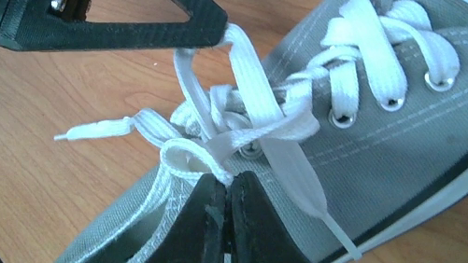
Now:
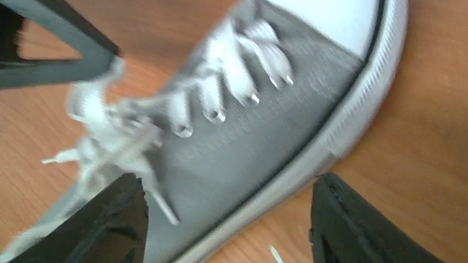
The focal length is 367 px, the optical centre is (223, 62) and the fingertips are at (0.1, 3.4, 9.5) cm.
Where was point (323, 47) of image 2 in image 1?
out of view
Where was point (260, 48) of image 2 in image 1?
[420, 34]
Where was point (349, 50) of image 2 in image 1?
out of view
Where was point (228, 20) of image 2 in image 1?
out of view
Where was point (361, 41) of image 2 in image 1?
out of view
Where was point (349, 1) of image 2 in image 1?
out of view
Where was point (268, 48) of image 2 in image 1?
[429, 35]
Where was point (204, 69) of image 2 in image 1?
[327, 56]
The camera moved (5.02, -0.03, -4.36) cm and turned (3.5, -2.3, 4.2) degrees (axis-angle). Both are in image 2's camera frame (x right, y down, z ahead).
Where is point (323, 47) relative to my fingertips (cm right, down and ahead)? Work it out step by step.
In image 1: out of view, so can't triangulate
Depth ≈ 15.6 cm
Right of the camera = (x - centre x) * depth / focal length = (323 - 223) * 15.6 / 367 = 4.3 cm
Down from the camera = (y - centre y) * depth / focal length = (47 - 62) * 15.6 / 367 = -0.6 cm
From the fingertips = (right, down, depth) - fingertips = (4.3, -0.6, 15.6) - (0.1, 3.4, 9.5) = (4.2, -4.0, 6.1) cm
Is that point where the fingertips would close? no
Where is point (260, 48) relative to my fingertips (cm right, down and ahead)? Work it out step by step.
In image 1: (420, 34)
Lens distortion: small
Corrected for the turn = (420, 34) rotated by (-3.5, 2.3, -4.2) degrees = (437, 41)
Parallax in x = 437 - 260 = 177 px
Pixels from centre = 437 - 223 = 214 px
Depth = (focal length * move right - pixels from centre * move ahead) / parallax = (367 * 5.02 - 214 * (-4.36)) / 177 = (1842.34 - (-933.04)) / 177 = 2775.38 / 177 = 15.7 cm
Right of the camera = (x - centre x) * depth / focal length = (260 - 223) * 15.7 / 367 = 1.6 cm
Down from the camera = (y - centre y) * depth / focal length = (48 - 62) * 15.7 / 367 = -0.6 cm
From the fingertips = (right, down, depth) - fingertips = (1.6, -0.6, 15.7) - (0.1, 3.4, 9.5) = (1.5, -4.0, 6.2) cm
Is that point where the fingertips would close? no
